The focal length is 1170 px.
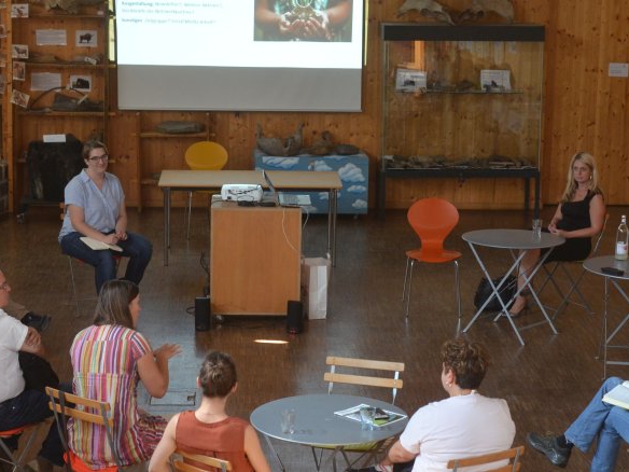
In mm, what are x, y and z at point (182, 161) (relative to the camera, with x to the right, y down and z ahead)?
(-1407, -799, 12528)

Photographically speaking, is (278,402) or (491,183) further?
(491,183)

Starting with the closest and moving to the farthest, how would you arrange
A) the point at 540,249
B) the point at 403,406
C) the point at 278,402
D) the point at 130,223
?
the point at 278,402 → the point at 403,406 → the point at 540,249 → the point at 130,223

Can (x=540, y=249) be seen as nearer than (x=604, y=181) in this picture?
Yes

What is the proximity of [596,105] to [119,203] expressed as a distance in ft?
20.9

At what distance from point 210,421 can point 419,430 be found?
740 millimetres

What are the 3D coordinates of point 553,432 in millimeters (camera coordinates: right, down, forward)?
(1224, 1009, 5972)

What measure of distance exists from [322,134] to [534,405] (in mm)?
6515

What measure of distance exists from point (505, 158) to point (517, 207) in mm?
705

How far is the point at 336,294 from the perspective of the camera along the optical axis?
28.9 ft

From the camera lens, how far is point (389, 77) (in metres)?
12.3

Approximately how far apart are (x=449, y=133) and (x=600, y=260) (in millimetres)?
5507

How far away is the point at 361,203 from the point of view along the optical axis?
12038 mm

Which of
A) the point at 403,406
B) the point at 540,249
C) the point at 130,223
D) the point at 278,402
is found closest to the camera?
the point at 278,402

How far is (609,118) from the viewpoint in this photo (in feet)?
41.4

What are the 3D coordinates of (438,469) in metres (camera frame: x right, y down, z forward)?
(0.44, 0.82, 4.08)

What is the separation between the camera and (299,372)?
6954 mm

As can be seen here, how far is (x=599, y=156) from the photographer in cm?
1272

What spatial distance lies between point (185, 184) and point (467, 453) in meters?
5.63

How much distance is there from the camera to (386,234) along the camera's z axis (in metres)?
11.3

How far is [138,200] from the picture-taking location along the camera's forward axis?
12337mm

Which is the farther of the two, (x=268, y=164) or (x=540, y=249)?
(x=268, y=164)

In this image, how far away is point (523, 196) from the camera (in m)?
12.8
